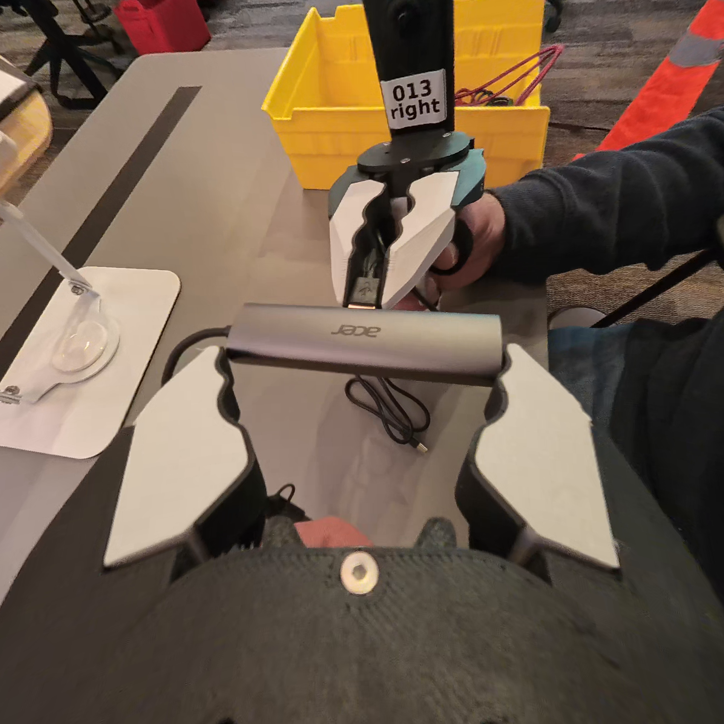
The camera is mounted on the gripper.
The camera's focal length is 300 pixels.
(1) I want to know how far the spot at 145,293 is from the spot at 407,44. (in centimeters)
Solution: 36.3 cm
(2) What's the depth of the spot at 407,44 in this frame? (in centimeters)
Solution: 16.9 cm
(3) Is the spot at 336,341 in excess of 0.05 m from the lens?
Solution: Yes
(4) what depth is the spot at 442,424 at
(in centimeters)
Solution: 27.6 cm
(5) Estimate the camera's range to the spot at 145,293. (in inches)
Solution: 14.5 in
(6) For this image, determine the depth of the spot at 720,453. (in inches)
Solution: 7.5 in
